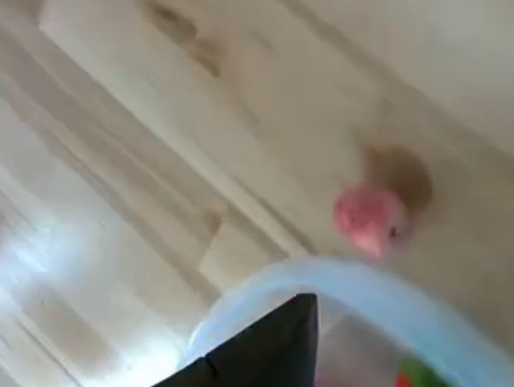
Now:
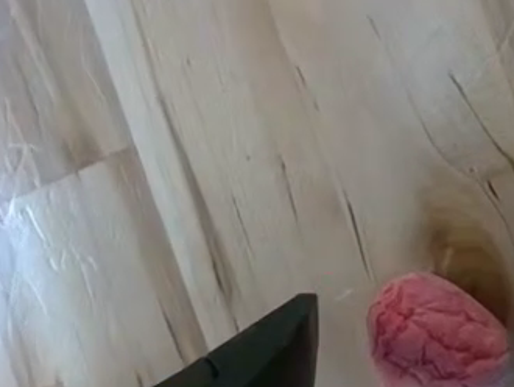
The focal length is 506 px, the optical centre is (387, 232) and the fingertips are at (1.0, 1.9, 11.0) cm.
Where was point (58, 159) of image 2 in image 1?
[205, 229]
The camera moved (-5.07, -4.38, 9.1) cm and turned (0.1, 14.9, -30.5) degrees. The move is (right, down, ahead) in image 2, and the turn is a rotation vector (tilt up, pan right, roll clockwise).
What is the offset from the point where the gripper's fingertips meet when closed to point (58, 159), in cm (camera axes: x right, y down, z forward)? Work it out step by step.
Match in image 1: (205, 229)
Lens distortion: small
Without the rotation = (205, 229) rotated by (-0.1, -14.9, 30.5) degrees = (76, 87)
Disparity in y = 87 - 159 = -72 px
Pixels from centre = 87 - 232 = -145 px
Depth = (focal length * move down - pixels from centre * move ahead) / disparity = (506 * (-4.38) - (-145) * 9.1) / (-72) = (-2216.28 - (-1319.5)) / (-72) = -896.78 / (-72) = 12.5 cm
Right of the camera = (x - centre x) * depth / focal length = (58 - 387) * 12.5 / 506 = -8.1 cm
Down from the camera = (y - centre y) * depth / focal length = (159 - 232) * 12.5 / 506 = -1.8 cm
Offset = (right, down, depth) - fingertips = (-8.1, -1.8, 12.5) - (1.0, 1.9, 11.0) = (-9.1, -3.7, 1.5) cm
Would closing now pinch that exact spot? no
